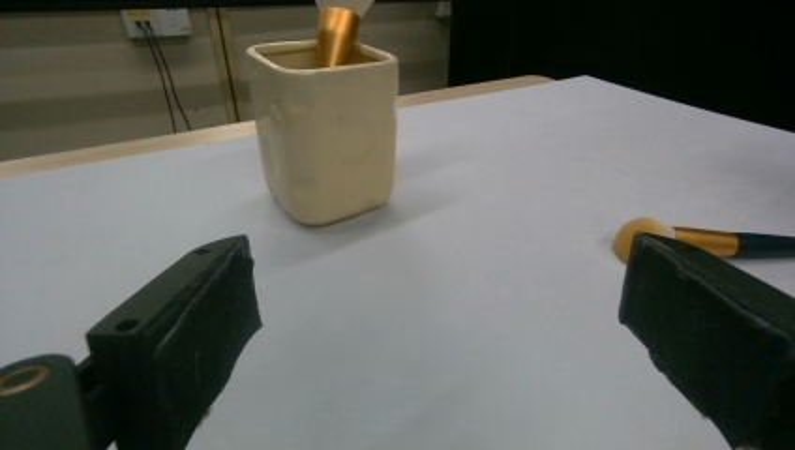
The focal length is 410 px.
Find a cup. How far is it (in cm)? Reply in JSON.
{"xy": [323, 107], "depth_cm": 23.8}
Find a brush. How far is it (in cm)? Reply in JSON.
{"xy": [730, 244], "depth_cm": 26.9}
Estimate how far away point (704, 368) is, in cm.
6.9
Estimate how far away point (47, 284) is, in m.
0.235
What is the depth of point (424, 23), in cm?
175.6
